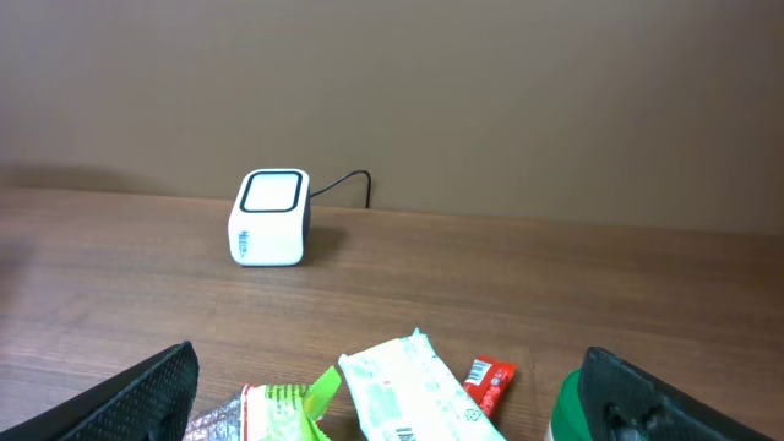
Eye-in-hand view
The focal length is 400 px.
State whether the pale green packet at (271, 412) appears left or right of the gripper. Format: JSON

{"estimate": "left"}

Up or down, and how much, to bring the fingers in line with the pale green packet at (271, 412) in the wrist camera picture, in mm? Format: JSON Positive means up.

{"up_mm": -138}

Give me the range from the camera to the pale green packet at (271, 412). (Unit: mm) Format: JSON

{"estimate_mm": 243}

